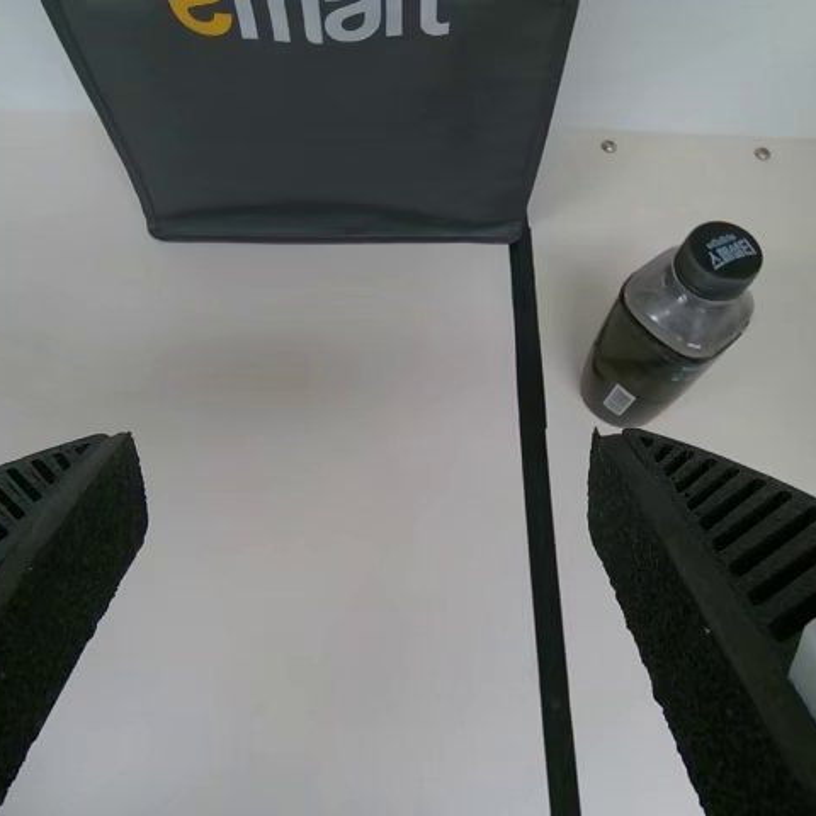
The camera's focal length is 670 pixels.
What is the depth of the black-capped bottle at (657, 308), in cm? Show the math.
Physical size ≈ 6.6 cm
Endpoints: (628, 279), (712, 363)
Size in pixels = √((712 − 628)² + (363 − 279)²) = 119 px
Depth = focal length × physical size ÷ size in pixels = 670 × 6.6 ÷ 119 = 37.2 cm
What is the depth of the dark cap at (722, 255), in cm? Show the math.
Physical size ≈ 4.1 cm
Endpoints: (694, 291), (743, 230)
Size in pixels = √((743 − 694)² + (291 − 230)²) = 78 px
Depth = focal length × physical size ÷ size in pixels = 670 × 4.1 ÷ 78 = 35.2 cm
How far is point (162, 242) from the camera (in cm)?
52.4
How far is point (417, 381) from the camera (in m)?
0.483
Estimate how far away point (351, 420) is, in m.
0.467
